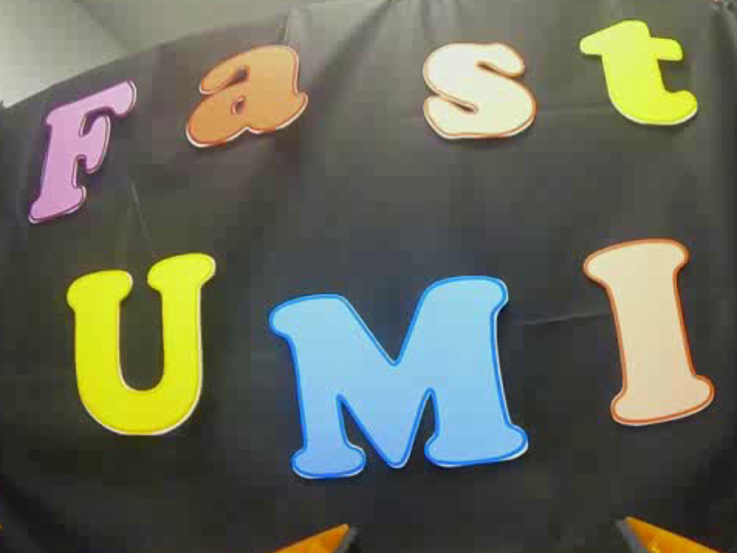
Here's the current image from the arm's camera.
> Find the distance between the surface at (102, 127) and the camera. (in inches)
approx. 34 in
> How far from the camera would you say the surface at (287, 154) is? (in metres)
approx. 0.79 m
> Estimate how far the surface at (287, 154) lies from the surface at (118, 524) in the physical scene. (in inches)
approx. 30 in
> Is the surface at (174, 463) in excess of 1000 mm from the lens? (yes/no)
no
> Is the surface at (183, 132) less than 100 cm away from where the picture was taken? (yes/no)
yes
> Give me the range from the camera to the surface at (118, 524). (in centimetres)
approx. 68 cm
